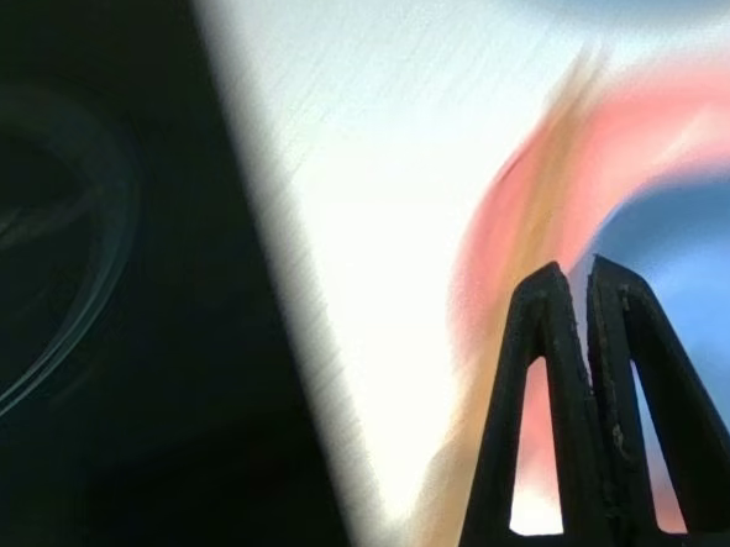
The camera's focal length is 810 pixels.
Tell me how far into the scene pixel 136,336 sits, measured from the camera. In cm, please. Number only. 35.6
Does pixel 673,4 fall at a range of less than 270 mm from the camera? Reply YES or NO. NO.
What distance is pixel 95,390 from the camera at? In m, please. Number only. 0.348
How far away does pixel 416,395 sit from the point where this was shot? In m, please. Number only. 0.312
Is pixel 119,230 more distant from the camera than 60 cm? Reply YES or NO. NO.
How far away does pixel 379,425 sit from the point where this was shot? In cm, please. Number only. 30.9
